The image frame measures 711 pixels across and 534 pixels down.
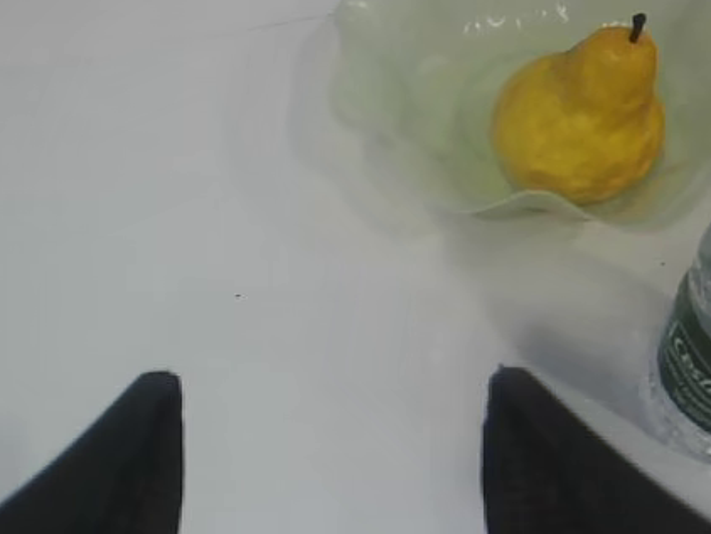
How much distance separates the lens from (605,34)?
1.115ft

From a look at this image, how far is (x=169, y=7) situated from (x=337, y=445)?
0.311 meters

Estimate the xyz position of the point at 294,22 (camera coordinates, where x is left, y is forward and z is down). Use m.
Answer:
(0.037, 0.492, -0.148)

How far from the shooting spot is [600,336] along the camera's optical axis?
36.1 cm

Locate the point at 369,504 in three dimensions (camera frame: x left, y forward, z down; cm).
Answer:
(-0.5, 33.2, 9.2)

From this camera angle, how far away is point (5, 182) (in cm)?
44.4

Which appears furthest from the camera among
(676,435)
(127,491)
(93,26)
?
(93,26)

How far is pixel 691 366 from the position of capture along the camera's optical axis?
28.8 cm

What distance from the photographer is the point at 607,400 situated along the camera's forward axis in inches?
13.61

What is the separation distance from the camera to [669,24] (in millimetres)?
438

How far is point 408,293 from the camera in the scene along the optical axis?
381mm

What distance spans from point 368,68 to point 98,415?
209mm

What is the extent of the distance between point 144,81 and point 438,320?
0.233 metres

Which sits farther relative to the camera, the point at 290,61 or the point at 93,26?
the point at 93,26

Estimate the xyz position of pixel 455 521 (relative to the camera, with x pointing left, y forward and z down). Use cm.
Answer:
(-3.8, 32.6, 9.6)

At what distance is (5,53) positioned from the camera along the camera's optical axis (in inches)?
19.88

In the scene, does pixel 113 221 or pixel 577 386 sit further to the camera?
pixel 113 221

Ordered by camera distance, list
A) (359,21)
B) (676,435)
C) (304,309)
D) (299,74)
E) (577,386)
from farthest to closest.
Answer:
(299,74), (359,21), (304,309), (577,386), (676,435)

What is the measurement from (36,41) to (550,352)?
14.41 inches

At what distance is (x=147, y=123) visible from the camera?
45.8cm

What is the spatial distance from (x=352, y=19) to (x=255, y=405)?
0.656 ft

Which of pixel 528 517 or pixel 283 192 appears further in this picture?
pixel 283 192

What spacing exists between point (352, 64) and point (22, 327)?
204 mm
